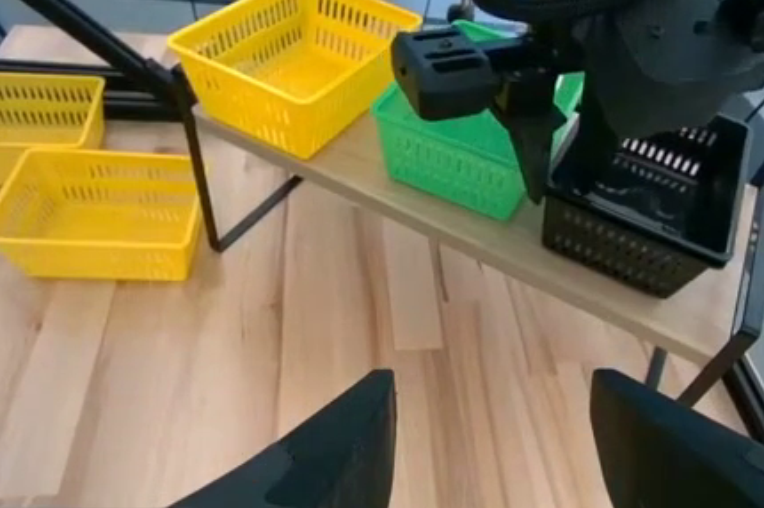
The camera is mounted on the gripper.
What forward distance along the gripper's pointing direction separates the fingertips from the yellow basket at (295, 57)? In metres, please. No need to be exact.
0.42
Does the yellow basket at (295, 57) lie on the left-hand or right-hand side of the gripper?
left
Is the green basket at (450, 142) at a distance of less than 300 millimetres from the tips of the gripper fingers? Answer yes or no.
Yes.
